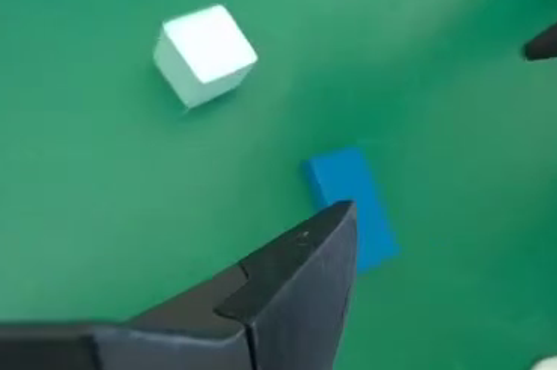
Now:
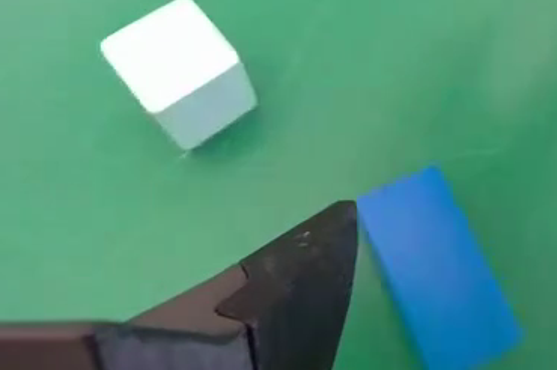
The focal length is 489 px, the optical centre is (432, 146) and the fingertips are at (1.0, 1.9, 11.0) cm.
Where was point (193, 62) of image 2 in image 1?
[223, 51]
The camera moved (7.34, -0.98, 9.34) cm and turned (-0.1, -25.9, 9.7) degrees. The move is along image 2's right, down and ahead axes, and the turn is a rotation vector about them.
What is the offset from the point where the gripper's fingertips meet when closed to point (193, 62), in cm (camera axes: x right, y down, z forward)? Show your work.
Same point in image 1: (223, 51)
Lens distortion: small
Without the rotation = (223, 51) rotated by (0.1, 25.9, -9.7) degrees = (443, 74)
Shift in x = 443 - 193 = 250 px
Pixels from centre = 443 - 432 = 11 px
Depth = (focal length * move right - pixels from centre * move ahead) / shift = (489 * 7.34 - 11 * 9.34) / 250 = (3589.26 - 102.74) / 250 = 3486.52 / 250 = 13.9 cm
Right of the camera = (x - centre x) * depth / focal length = (193 - 432) * 13.9 / 489 = -6.8 cm
Down from the camera = (y - centre y) * depth / focal length = (62 - 146) * 13.9 / 489 = -2.4 cm
From the fingertips = (right, down, depth) - fingertips = (-6.8, -2.4, 13.9) - (1.0, 1.9, 11.0) = (-7.8, -4.3, 2.9) cm
Between the fingers? no
